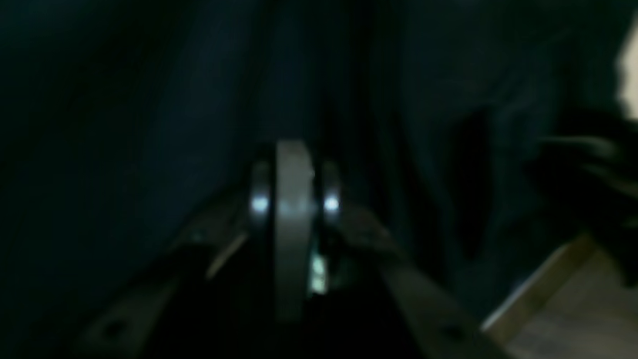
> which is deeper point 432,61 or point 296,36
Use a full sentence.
Measured from the camera, the farther of point 432,61 and point 296,36 is point 432,61.
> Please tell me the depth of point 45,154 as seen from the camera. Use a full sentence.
Seen from the camera, point 45,154 lies at a depth of 5.0 inches.
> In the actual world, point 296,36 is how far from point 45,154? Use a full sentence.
The direct distance between point 296,36 and point 45,154 works out to 4.5 inches.
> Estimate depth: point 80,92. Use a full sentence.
In camera coordinates, point 80,92 has a depth of 5.2 inches.
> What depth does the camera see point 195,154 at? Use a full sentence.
In this image, the depth of point 195,154 is roughly 6.3 inches.
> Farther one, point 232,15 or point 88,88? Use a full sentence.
In this photo, of point 232,15 and point 88,88, the more distant one is point 232,15.
